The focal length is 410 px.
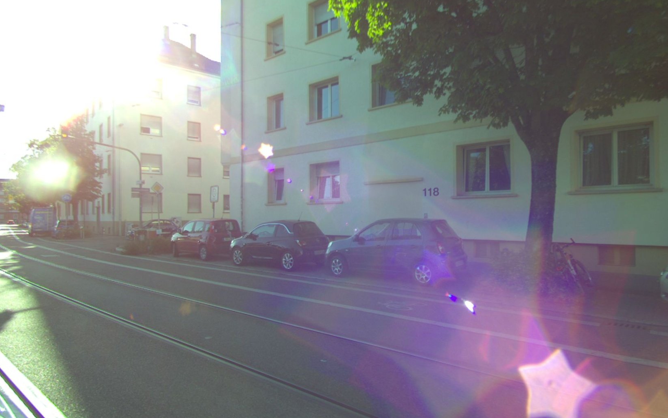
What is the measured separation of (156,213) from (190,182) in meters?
3.93

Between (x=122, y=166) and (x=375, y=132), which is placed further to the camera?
(x=122, y=166)

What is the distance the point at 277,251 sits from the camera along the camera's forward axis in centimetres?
1212

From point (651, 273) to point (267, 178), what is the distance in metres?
13.7

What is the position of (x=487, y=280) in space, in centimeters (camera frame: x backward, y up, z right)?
(-845, -144, 318)

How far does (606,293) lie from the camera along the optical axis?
26.1ft

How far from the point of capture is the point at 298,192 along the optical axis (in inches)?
653

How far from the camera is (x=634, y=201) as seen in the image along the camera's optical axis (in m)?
9.39

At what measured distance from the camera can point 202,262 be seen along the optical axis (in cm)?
1445

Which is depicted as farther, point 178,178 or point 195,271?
point 178,178

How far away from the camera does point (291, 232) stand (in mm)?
11990

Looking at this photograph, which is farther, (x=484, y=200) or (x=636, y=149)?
(x=484, y=200)

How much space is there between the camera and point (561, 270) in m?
7.64

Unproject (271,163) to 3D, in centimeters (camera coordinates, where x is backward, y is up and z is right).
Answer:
(-1772, 190, -272)

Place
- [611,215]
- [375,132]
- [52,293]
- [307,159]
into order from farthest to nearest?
[307,159] > [375,132] > [611,215] > [52,293]

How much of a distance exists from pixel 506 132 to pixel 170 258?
42.5 ft

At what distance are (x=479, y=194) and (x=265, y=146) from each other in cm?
990

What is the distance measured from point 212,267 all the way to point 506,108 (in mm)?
9786

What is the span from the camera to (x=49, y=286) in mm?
9081

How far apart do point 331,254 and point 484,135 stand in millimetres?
5495

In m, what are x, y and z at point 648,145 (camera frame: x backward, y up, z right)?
(-9.65, 1.46, 7.44)

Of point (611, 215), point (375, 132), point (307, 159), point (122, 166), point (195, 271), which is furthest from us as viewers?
point (122, 166)

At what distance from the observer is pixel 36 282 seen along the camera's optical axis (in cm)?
980
